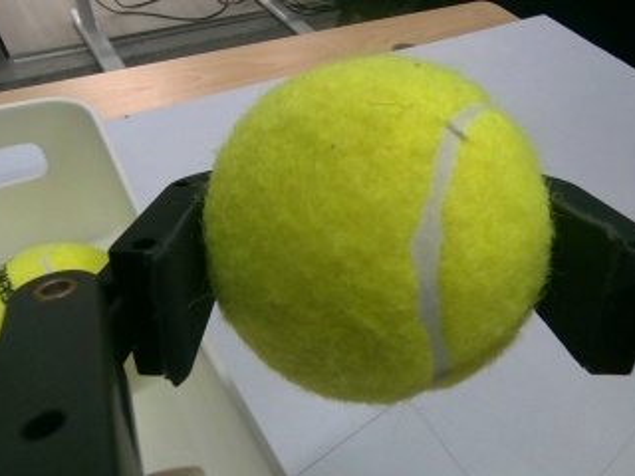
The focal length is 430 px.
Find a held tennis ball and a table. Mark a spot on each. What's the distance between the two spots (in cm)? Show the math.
Held tennis ball: at (380, 225), depth ≈ 5.4 cm
Table: at (614, 127), depth ≈ 46.4 cm
Gap across the image ≈ 31.6 cm
Depth gap = 46.4 - 5.4 = 41.0 cm
Straight-line distance = sqrt(gap across the image^2 + depth gap^2) = sqrt(31.6^2 + 41.0^2) = 51.8 cm
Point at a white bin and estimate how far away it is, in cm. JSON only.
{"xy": [68, 169], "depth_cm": 23.6}
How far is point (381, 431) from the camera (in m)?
0.23
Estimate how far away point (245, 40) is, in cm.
183.5
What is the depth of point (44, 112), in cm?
21.4
